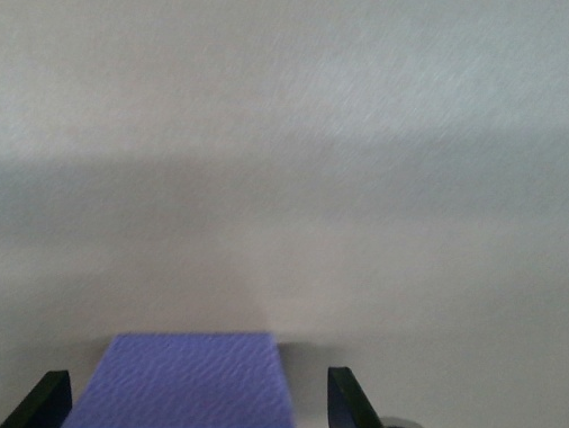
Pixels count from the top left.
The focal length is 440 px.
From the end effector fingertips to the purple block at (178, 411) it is 4 centimeters.
